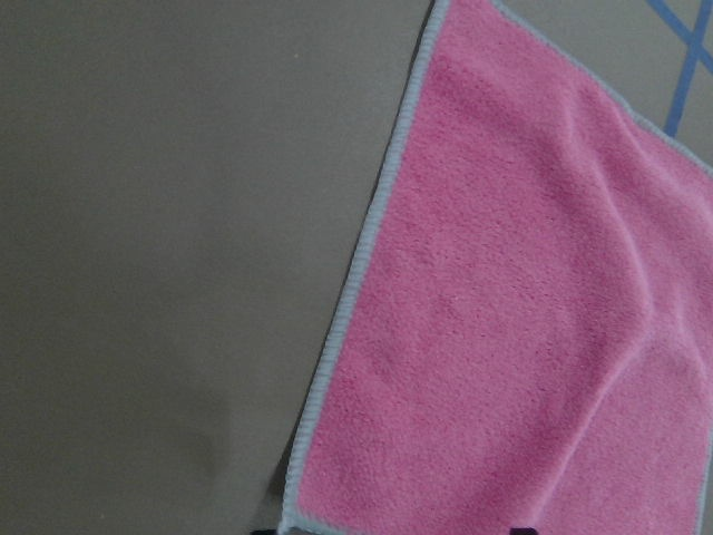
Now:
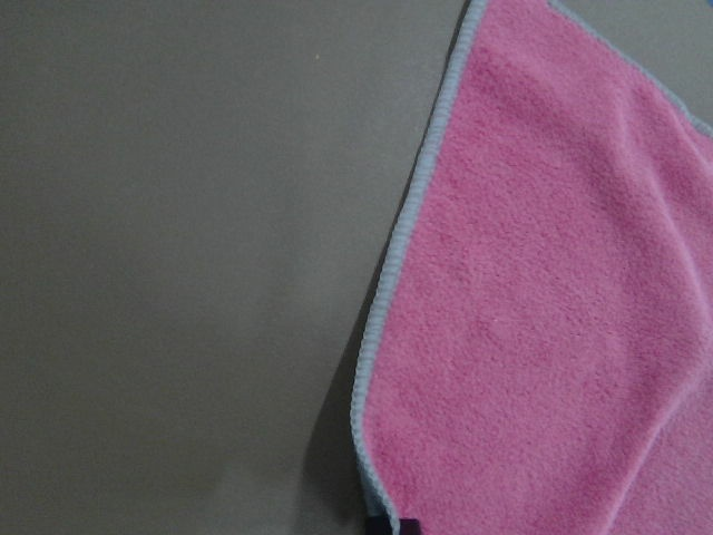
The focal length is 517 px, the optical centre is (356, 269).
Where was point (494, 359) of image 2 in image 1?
[455, 332]
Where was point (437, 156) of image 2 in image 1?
[402, 154]
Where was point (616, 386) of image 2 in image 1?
[566, 354]
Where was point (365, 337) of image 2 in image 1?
[337, 313]
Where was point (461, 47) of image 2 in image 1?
[423, 55]
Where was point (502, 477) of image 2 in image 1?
[464, 434]
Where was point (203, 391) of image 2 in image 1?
[201, 362]
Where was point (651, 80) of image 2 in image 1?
[596, 81]
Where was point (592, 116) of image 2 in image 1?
[541, 115]
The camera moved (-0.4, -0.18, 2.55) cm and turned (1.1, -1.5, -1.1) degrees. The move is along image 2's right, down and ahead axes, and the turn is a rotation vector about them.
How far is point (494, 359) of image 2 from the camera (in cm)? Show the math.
Match in image 1: (455, 332)
Lens distortion: small
Without the rotation = (455, 332) rotated by (-1.1, 1.5, 1.1) degrees = (468, 345)
Disparity in x = 468 − 494 = -26 px
Pixels from centre = 468 − 356 = 112 px
Depth = (focal length × move right − pixels from centre × move ahead) / disparity = (517 × (-0.4) − 112 × 2.55) / (-26) = (-206.8 − 285.6) / (-26) = -492.4 / (-26) = 18.9 cm
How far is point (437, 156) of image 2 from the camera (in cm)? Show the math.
Match in image 1: (402, 154)
Lens distortion: small
Without the rotation = (402, 154) rotated by (-1.1, 1.5, 1.1) degrees = (418, 165)
Disparity in x = 418 − 437 = -19 px
Pixels from centre = 418 − 356 = 62 px
Depth = (focal length × move right − pixels from centre × move ahead) / disparity = (517 × (-0.4) − 62 × 2.55) / (-19) = (-206.8 − 158.1) / (-19) = -364.9 / (-19) = 19.2 cm
